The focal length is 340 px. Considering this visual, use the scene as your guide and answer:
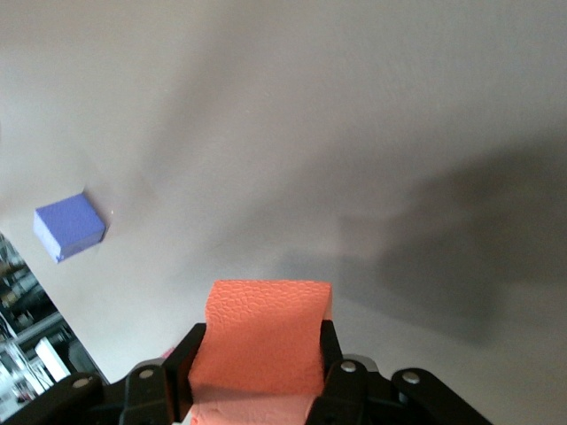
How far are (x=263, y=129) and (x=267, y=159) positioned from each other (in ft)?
0.07

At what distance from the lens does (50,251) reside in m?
0.48

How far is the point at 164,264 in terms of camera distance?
1.322ft

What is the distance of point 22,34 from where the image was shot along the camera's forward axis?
0.39 metres

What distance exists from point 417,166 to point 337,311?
127mm

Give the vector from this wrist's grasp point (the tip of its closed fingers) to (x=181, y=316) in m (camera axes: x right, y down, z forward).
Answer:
(-0.122, 0.070, 0.269)

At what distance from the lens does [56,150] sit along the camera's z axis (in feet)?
1.56

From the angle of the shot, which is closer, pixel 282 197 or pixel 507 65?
pixel 507 65

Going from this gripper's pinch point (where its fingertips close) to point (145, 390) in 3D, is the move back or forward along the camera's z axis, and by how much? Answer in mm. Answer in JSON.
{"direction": "back", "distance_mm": 61}

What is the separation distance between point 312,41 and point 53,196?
1.854 ft

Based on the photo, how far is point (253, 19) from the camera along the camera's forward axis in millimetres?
195

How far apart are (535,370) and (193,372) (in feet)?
0.56

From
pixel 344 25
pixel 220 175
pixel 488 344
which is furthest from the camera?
pixel 220 175

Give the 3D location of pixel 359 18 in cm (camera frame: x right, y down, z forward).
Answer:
(3.5, -9.2, 16.0)

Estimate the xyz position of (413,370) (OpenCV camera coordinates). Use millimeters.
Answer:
(41, 51, 110)

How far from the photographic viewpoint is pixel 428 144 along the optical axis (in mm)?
163

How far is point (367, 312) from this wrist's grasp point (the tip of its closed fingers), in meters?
0.10

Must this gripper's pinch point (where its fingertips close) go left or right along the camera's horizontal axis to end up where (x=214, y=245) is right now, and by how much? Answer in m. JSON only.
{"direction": "left", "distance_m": 0.055}

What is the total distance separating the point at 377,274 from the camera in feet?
0.70

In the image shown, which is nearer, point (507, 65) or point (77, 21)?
point (507, 65)

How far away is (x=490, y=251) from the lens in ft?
0.54

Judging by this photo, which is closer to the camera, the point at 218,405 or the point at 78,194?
the point at 218,405

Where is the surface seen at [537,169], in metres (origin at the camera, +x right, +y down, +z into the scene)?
(0.104, -0.018, 0.140)

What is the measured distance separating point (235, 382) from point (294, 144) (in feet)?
0.46

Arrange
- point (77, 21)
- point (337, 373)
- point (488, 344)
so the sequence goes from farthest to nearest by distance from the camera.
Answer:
point (77, 21), point (488, 344), point (337, 373)

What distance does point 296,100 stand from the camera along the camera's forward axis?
0.654 feet

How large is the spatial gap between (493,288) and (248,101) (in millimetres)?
177
